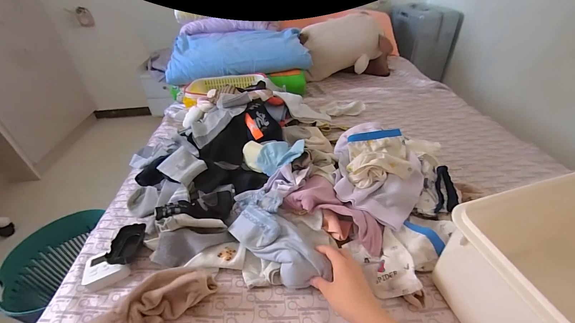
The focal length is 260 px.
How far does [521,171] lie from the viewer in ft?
2.221

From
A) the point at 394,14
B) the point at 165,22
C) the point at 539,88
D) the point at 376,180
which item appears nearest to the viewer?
the point at 376,180

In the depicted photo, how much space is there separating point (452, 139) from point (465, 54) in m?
1.059

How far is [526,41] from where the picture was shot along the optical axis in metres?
1.119

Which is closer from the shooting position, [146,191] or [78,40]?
[146,191]

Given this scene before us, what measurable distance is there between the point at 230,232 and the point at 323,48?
0.967 meters

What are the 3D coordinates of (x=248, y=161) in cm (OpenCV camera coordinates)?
(-10.0, 0.0, 67.0)

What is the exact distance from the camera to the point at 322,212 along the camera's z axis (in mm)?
526

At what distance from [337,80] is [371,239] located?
3.038 feet

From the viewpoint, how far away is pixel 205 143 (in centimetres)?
69.2

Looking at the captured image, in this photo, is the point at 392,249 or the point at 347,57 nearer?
the point at 392,249

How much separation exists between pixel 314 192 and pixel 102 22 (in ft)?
7.232

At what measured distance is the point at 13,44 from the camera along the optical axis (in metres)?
1.428

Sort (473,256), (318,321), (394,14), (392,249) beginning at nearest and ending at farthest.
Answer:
(473,256) → (318,321) → (392,249) → (394,14)

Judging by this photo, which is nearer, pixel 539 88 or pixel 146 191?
pixel 146 191

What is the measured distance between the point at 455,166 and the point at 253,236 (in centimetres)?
55.7

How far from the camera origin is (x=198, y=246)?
501 millimetres

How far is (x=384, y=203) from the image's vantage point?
0.527m

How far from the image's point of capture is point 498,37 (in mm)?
1276

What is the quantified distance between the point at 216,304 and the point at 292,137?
17.82 inches

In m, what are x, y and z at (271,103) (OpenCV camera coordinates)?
(-0.046, -0.173, 0.776)

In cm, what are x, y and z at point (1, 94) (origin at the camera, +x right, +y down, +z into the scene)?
(-150.7, -35.3, 137.5)

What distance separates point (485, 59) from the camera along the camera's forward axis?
1.368 metres
